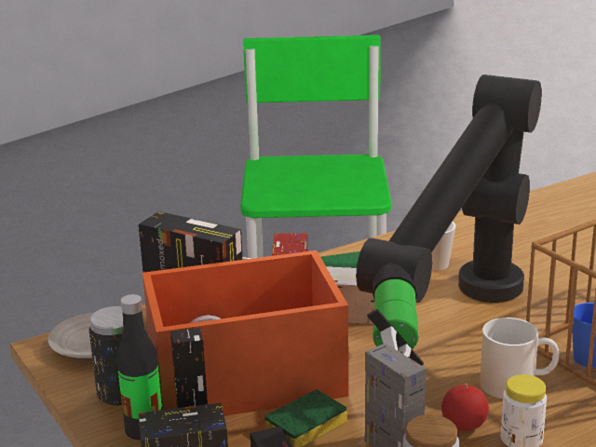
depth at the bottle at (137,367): 1.6 meters
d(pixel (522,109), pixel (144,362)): 0.8 meters
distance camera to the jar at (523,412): 1.6 meters
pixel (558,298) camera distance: 2.0 meters
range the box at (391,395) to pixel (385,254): 0.3 meters
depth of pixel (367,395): 1.6 meters
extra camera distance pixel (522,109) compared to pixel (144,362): 0.3 meters
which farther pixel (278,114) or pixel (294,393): Pixel (278,114)
